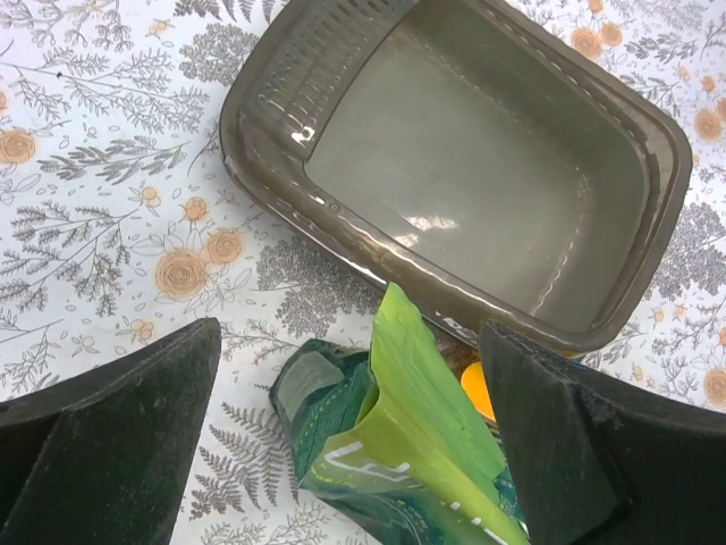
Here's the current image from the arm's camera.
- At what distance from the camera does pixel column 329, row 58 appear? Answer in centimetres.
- I'd estimate 33.0 centimeters.
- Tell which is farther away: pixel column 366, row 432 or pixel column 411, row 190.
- It's pixel column 411, row 190.
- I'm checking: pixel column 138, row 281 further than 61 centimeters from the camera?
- No
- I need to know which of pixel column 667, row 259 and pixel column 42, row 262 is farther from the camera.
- That's pixel column 667, row 259.
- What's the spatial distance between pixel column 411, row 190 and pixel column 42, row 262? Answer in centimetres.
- Roughly 31.2 centimeters.
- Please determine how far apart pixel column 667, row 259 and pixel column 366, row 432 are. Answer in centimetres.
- 46.6 centimeters or so.
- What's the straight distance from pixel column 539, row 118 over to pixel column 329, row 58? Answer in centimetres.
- 23.4 centimeters
